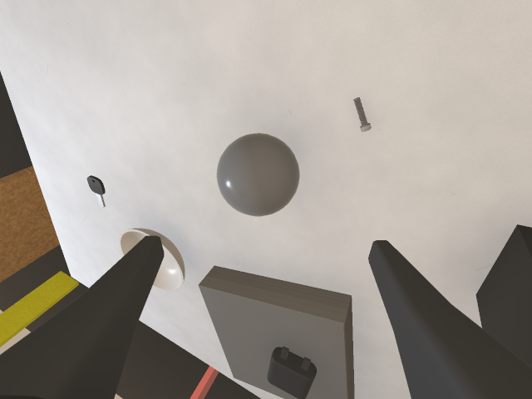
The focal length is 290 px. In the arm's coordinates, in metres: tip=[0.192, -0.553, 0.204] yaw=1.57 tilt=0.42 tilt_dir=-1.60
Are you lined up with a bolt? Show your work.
Bolt: at (362, 115)
Spot straight below the gripper: (330, 151)
Offset right in the picture ≈ 0.016 m
Offset up in the picture ≈ 0.029 m
Picture right, in the arm's axes = (cos(yaw), sin(yaw)) = (cos(1.57), sin(1.57)) = (0.001, 1.000)
Picture up, in the arm's axes = (-sin(yaw), cos(yaw)) = (-1.000, 0.001)
Move = offset right * picture right + offset up * picture up = 0.016 * (0.001, 1.000) + 0.029 * (-1.000, 0.001) = (-0.029, 0.016) m
Goal = tip + move = (0.192, -0.553) + (-0.029, 0.016) = (0.163, -0.537) m
Distance to move = sqrt((-0.029)^2 + 0.016^2) = 0.033 m
Lined up (within 0.02 m)? 0.033 >= 0.02, so no
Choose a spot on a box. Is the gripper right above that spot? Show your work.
Box: at (281, 321)
Spot straight below the gripper: (330, 151)
Offset right in the picture ≈ -0.016 m
Offset up in the picture ≈ -0.162 m
Picture right, in the arm's axes = (cos(yaw), sin(yaw)) = (cos(1.57), sin(1.57)) = (0.001, 1.000)
Picture up, in the arm's axes = (-sin(yaw), cos(yaw)) = (-1.000, 0.001)
Move = offset right * picture right + offset up * picture up = -0.016 * (0.001, 1.000) + (-0.162) * (-1.000, 0.001) = (0.162, -0.016) m
Goal = tip + move = (0.192, -0.553) + (0.162, -0.016) = (0.354, -0.569) m
Distance to move = sqrt(0.162^2 + (-0.016)^2) = 0.163 m
Lined up (within 0.02 m)? 0.163 >= 0.02, so no
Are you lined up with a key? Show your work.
Key: at (97, 189)
Spot straight below the gripper: (330, 151)
Offset right in the picture ≈ -0.266 m
Offset up in the picture ≈ -0.100 m
Picture right, in the arm's axes = (cos(yaw), sin(yaw)) = (cos(1.57), sin(1.57)) = (0.001, 1.000)
Picture up, in the arm's axes = (-sin(yaw), cos(yaw)) = (-1.000, 0.001)
Move = offset right * picture right + offset up * picture up = -0.266 * (0.001, 1.000) + (-0.100) * (-1.000, 0.001) = (0.100, -0.266) m
Goal = tip + move = (0.192, -0.553) + (0.100, -0.266) = (0.292, -0.819) m
Distance to move = sqrt(0.100^2 + (-0.266)^2) = 0.284 m
Lined up (within 0.02 m)? 0.284 >= 0.02, so no
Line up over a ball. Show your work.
Ball: at (258, 174)
Spot straight below the gripper: (330, 151)
Offset right in the picture ≈ -0.031 m
Offset up in the picture ≈ 0.000 m
Picture right, in the arm's axes = (cos(yaw), sin(yaw)) = (cos(1.57), sin(1.57)) = (0.001, 1.000)
Picture up, in the arm's axes = (-sin(yaw), cos(yaw)) = (-1.000, 0.001)
Move = offset right * picture right + offset up * picture up = -0.031 * (0.001, 1.000) + 0.000 * (-1.000, 0.001) = (0.000, -0.031) m
Goal = tip + move = (0.192, -0.553) + (0.000, -0.031) = (0.192, -0.584) m
Distance to move = sqrt(0.000^2 + (-0.031)^2) = 0.031 m
Lined up to begin with (within 0.02 m)? 0.031 >= 0.02, so no
